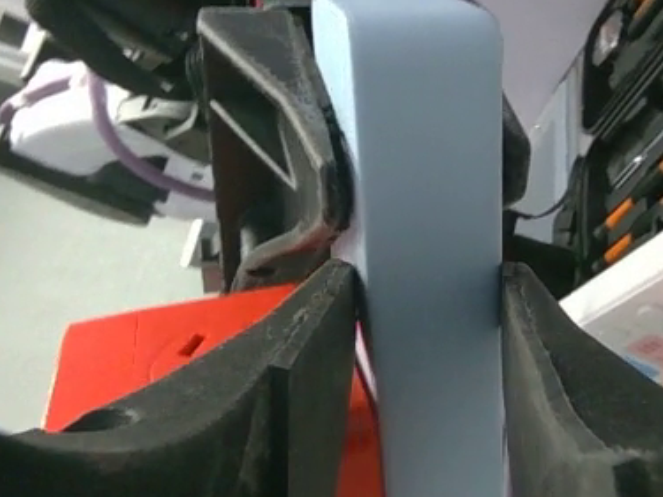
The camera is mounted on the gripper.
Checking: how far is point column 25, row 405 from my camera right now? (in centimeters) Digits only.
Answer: 316.5
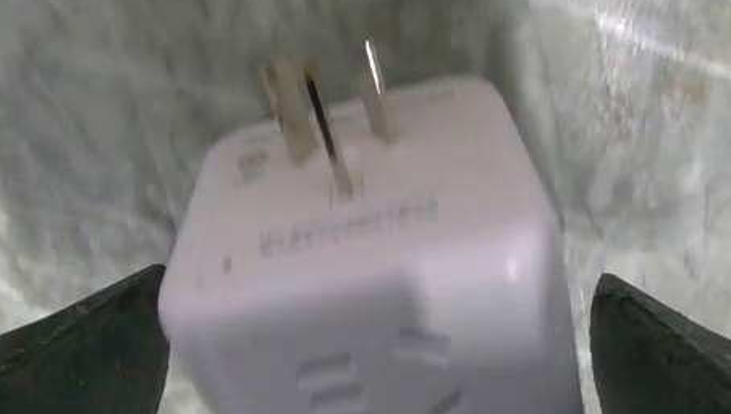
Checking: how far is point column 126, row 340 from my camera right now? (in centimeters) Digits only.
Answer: 12.5
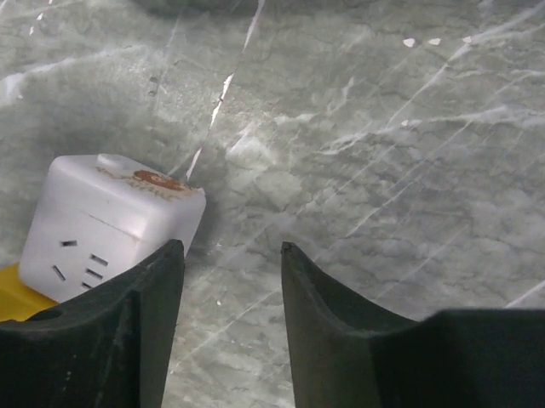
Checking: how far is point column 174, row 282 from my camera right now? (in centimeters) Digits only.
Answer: 12.6
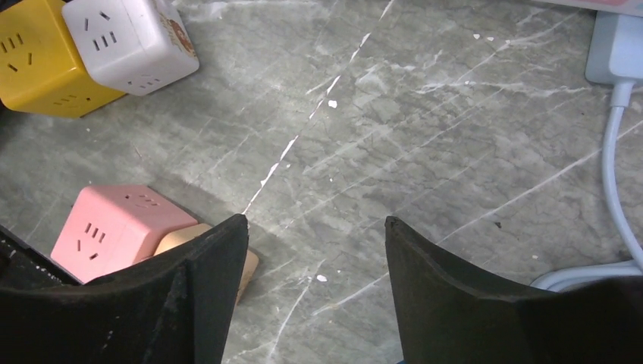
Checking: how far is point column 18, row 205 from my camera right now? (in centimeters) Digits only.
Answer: 28.7
